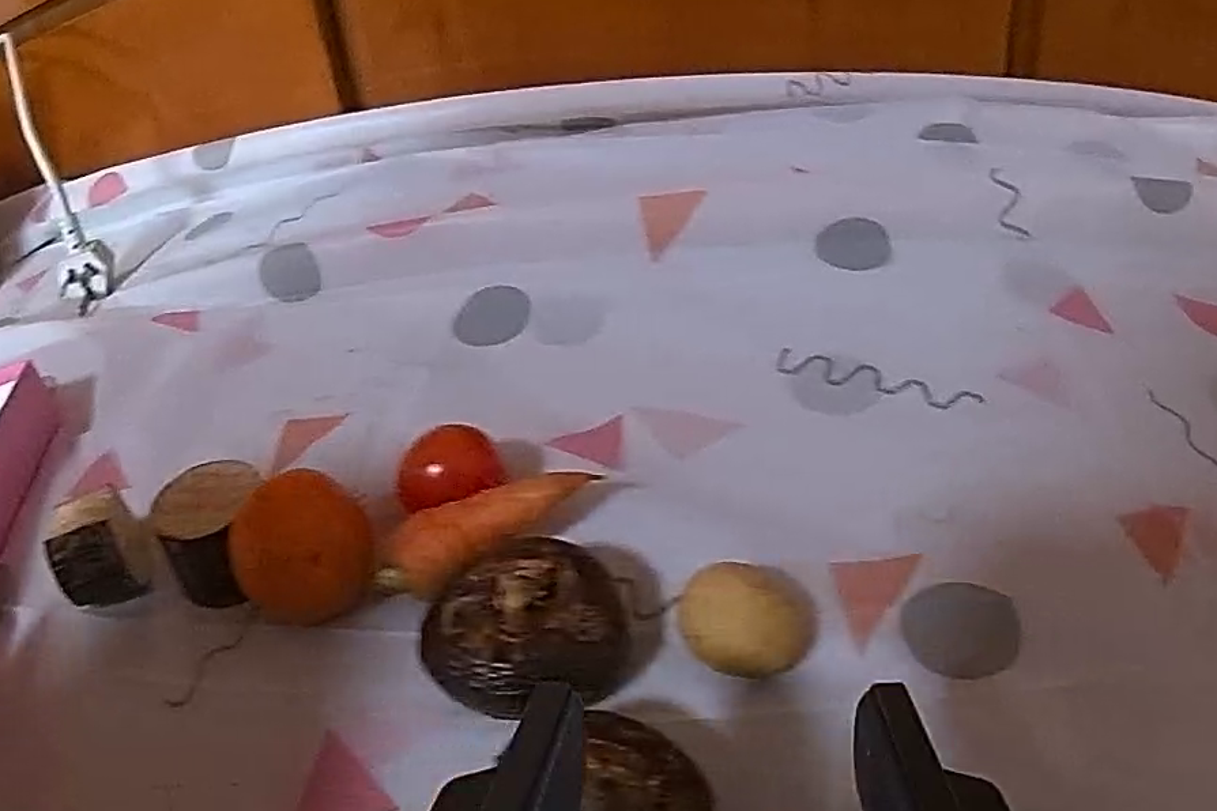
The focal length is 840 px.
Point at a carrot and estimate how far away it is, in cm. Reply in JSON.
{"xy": [486, 530], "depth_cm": 20.3}
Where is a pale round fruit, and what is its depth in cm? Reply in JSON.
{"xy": [743, 619], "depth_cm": 17.8}
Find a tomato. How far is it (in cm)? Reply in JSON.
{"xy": [451, 466], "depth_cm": 21.3}
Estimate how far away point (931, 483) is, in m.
0.228
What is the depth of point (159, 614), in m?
0.198
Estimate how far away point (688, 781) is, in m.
0.150
